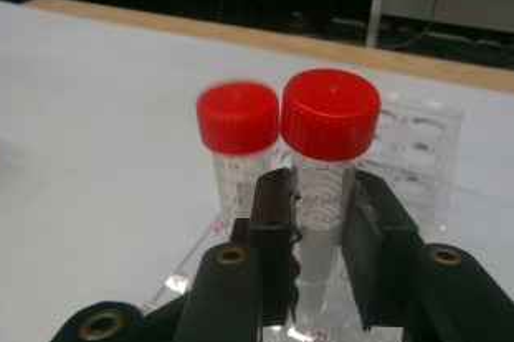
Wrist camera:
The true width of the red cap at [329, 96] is 1.6 centimeters.
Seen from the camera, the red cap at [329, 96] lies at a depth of 6.3 centimeters.
